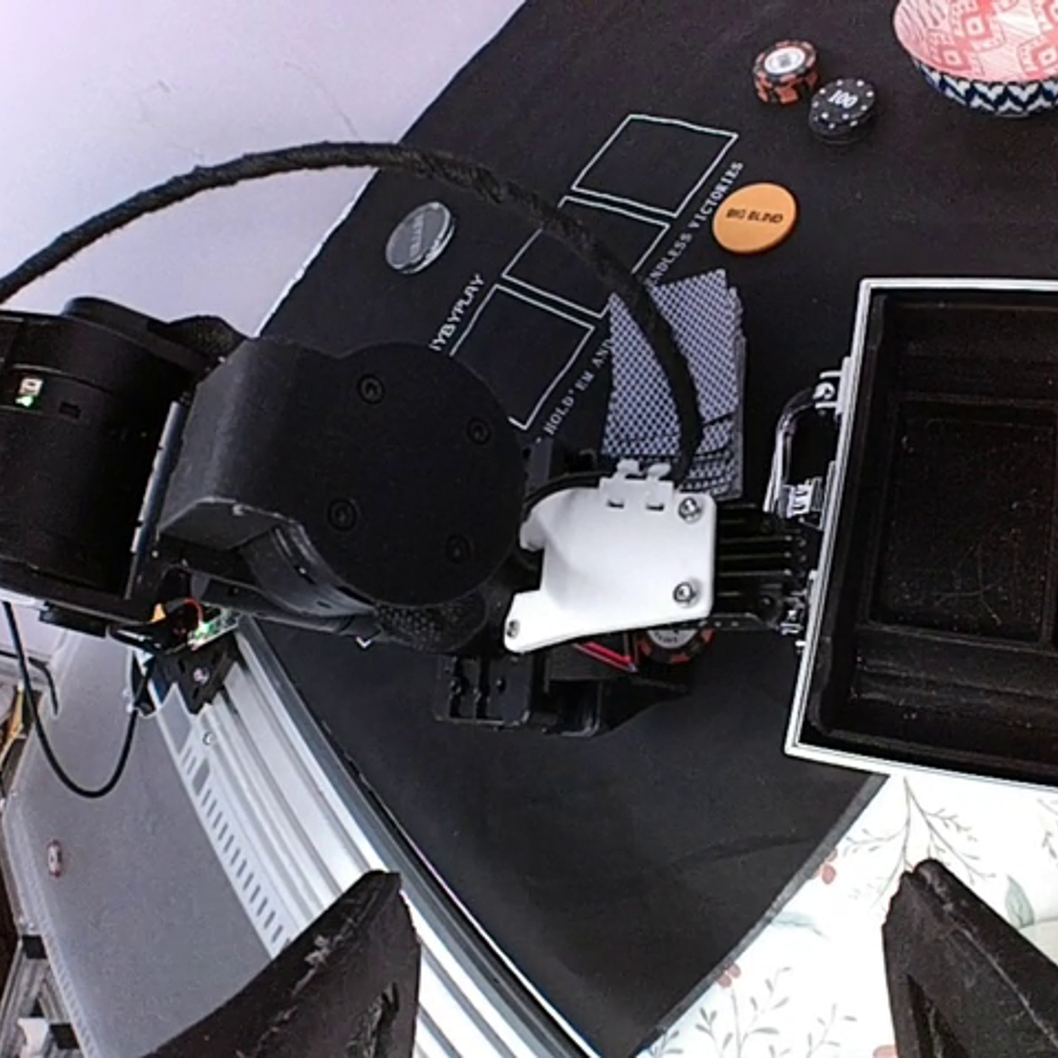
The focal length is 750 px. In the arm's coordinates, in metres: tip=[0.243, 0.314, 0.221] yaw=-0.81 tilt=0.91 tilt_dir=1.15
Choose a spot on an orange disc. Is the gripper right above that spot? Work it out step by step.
Orange disc: at (757, 219)
Going straight down, the gripper lands at: (888, 832)
Offset right in the picture ≈ -0.026 m
Offset up in the picture ≈ 0.313 m
Picture right, in the arm's axes = (cos(yaw), sin(yaw)) = (cos(-0.81), sin(-0.81)) = (0.689, -0.724)
Picture up, in the arm's axes = (-sin(yaw), cos(yaw)) = (0.724, 0.689)
Move = offset right × picture right + offset up × picture up = -0.026 × (0.689, -0.724) + 0.313 × (0.724, 0.689) = (0.209, 0.234) m
Goal = tip + move = (0.243, 0.314) + (0.209, 0.234) = (0.452, 0.548) m
Distance to move = √(0.209² + 0.234²) = 0.314 m
Lined up (within 0.02 m)? 0.314 ≥ 0.02, so no
